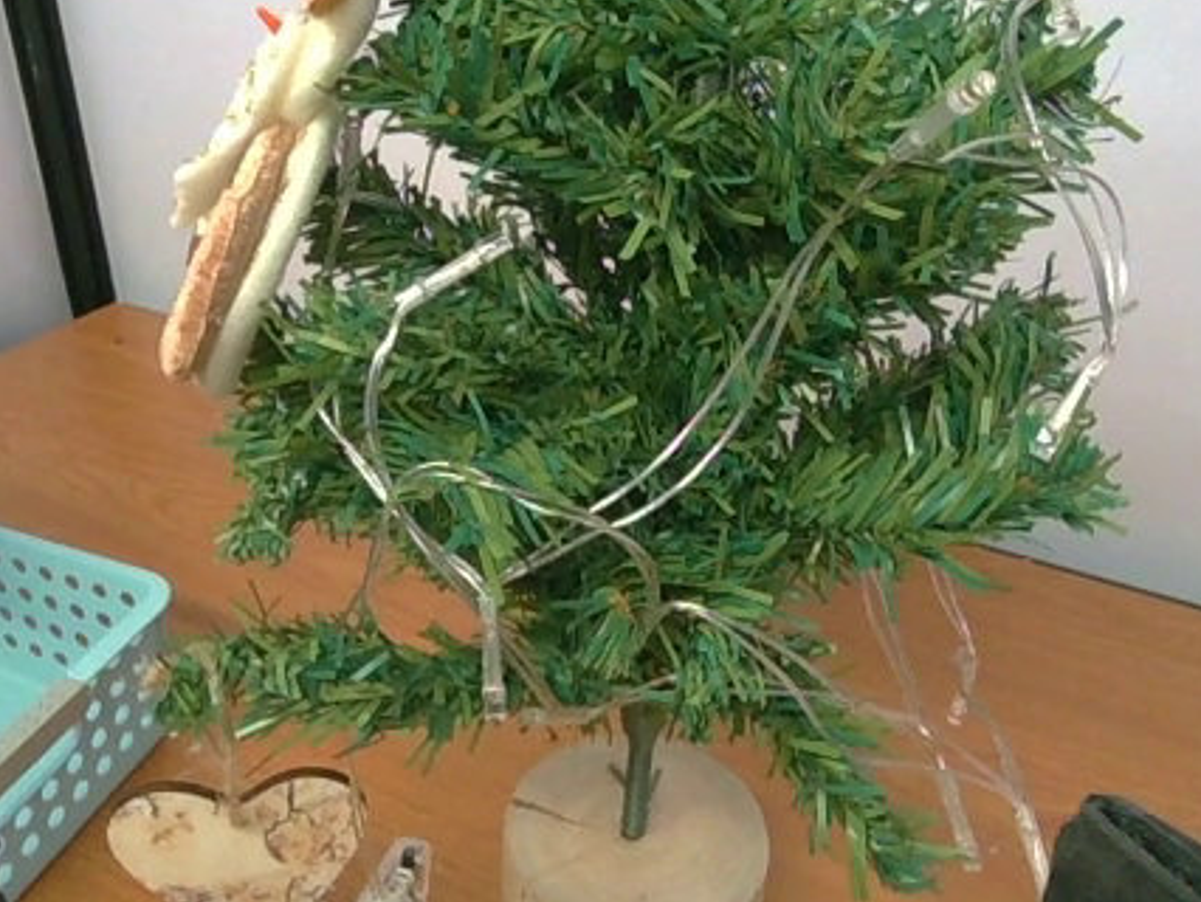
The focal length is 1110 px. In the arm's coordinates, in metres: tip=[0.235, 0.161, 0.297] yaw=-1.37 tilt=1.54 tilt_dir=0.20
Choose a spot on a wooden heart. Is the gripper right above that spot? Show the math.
Wooden heart: at (241, 855)
Where the gripper would land: below the image
Error right in the image ≈ -0.085 m
Error up in the image ≈ 0.158 m
Image right, in the arm's axes = (cos(yaw), sin(yaw)) = (cos(-1.37), sin(-1.37)) = (0.199, -0.980)
Image up, in the arm's axes = (-sin(yaw), cos(yaw)) = (0.980, 0.199)
Move = error right × image right + error up × image up = -0.085 × (0.199, -0.980) + 0.158 × (0.980, 0.199) = (0.138, 0.115) m
New position = tip + move = (0.235, 0.161) + (0.138, 0.115) = (0.373, 0.276) m
Length of the move = √(0.138² + 0.115²) = 0.180 m
Lined up (within 0.02 m)? 0.180 ≥ 0.02, so no
